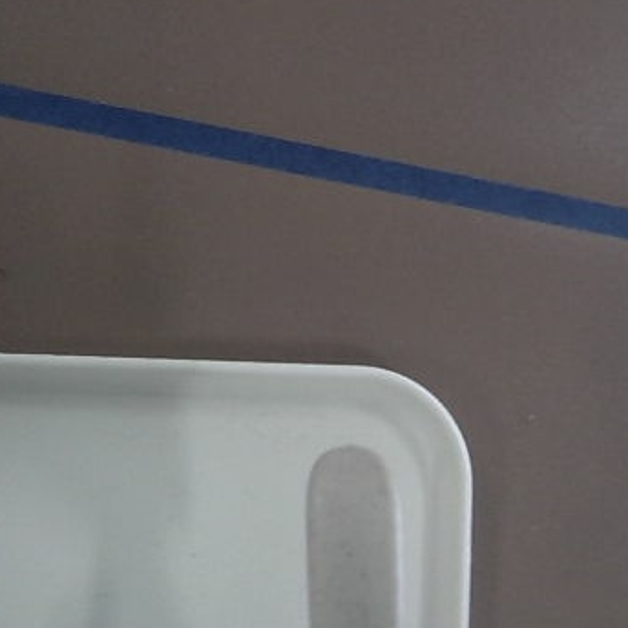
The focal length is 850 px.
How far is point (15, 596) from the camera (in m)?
0.235
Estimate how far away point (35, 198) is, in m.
0.250
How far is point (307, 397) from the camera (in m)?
0.249
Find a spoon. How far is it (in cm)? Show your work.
Location: (355, 577)
Endpoints: (310, 614), (397, 611)
Size in pixels = √((397 - 310)² + (614 - 611)²) = 87 px
Physical size ≈ 1.6 cm
Depth = focal length · physical size / size in pixels = 850 · 1.6 / 87 = 15.6 cm
